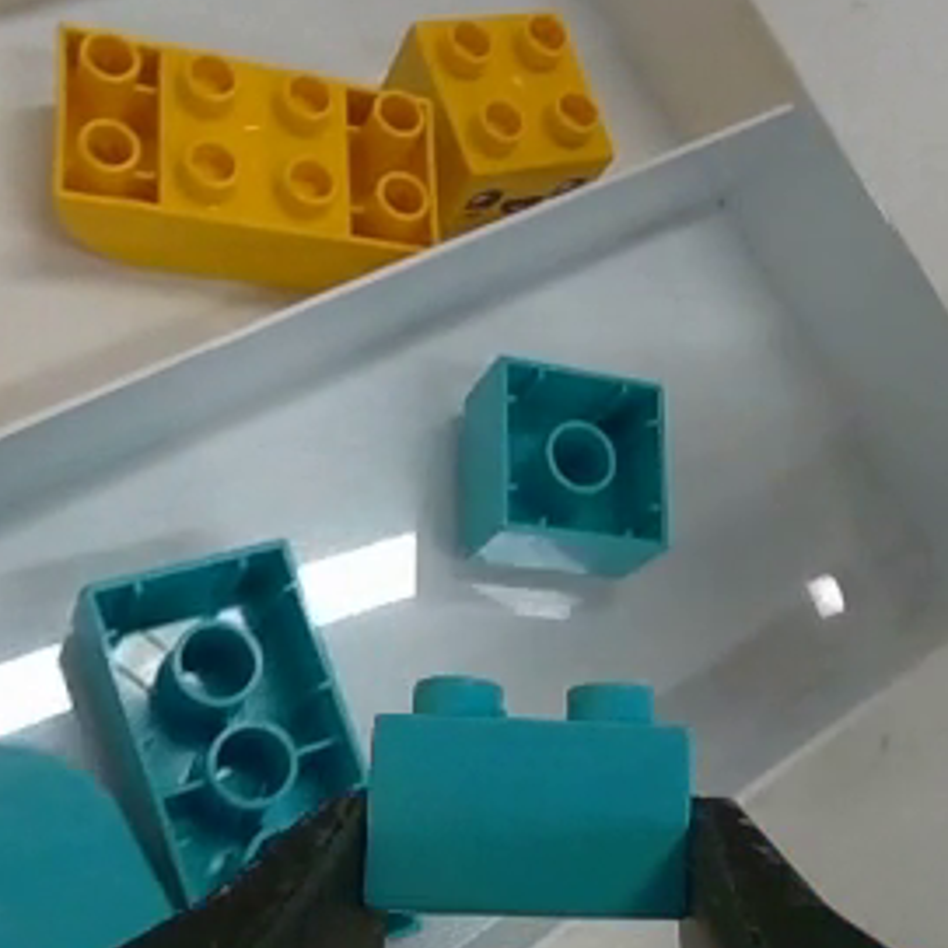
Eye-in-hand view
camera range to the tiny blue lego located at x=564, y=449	24.2 centimeters
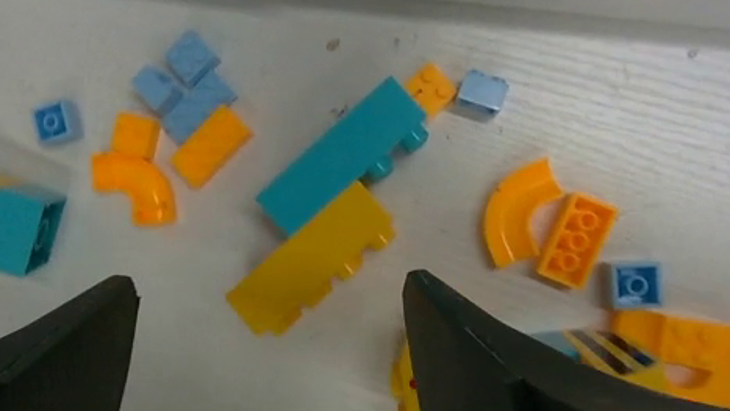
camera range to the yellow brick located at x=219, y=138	24.5 centimeters
